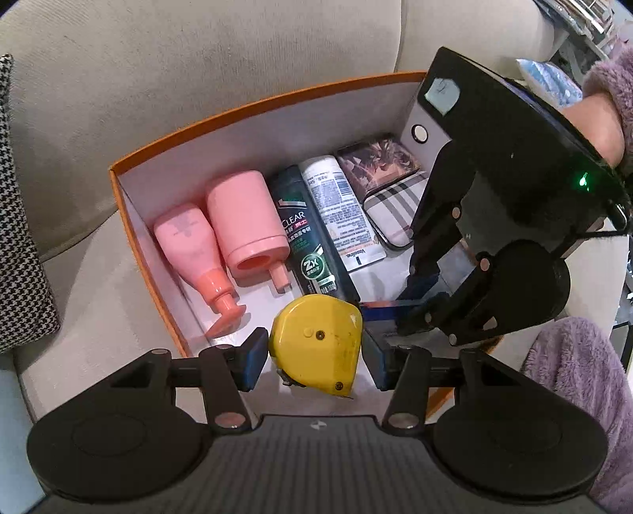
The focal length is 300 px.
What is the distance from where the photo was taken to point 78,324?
20.4 centimetres

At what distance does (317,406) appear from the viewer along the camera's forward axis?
227 millimetres

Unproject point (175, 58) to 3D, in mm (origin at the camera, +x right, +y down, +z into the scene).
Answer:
(-129, -185, 195)

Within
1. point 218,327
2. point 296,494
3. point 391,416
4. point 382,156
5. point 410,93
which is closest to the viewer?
point 296,494

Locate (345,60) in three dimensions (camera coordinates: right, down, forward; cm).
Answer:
(3.2, -25.4, 30.6)

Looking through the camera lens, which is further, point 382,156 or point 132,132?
point 382,156

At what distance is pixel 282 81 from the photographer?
281 mm

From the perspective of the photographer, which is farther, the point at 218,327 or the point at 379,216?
the point at 379,216

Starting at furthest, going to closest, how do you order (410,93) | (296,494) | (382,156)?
(382,156)
(410,93)
(296,494)

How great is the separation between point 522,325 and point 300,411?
18.3cm

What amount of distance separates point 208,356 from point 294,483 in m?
0.064

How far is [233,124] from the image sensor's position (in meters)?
0.172

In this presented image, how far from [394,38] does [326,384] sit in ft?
1.413

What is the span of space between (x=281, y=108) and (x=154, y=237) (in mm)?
139

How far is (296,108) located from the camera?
192mm

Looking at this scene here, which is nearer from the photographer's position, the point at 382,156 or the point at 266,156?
the point at 266,156

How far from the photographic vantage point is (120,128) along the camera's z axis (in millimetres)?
205

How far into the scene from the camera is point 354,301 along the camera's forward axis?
21.7cm

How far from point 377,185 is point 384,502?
276 millimetres

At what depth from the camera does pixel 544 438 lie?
0.135ft

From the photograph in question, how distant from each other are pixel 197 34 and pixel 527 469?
32.8cm

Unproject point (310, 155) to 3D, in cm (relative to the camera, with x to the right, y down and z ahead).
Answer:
(-0.8, -10.3, 26.8)

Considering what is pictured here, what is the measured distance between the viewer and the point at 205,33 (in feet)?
0.640
